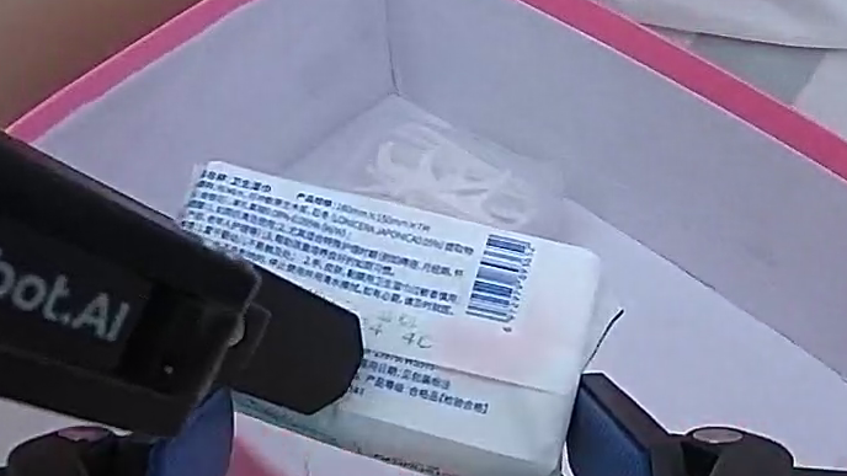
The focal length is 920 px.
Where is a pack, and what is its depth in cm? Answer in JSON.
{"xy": [463, 320], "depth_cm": 14.2}
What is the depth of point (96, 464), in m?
0.094
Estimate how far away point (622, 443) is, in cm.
11.2
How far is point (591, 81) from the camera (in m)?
0.347
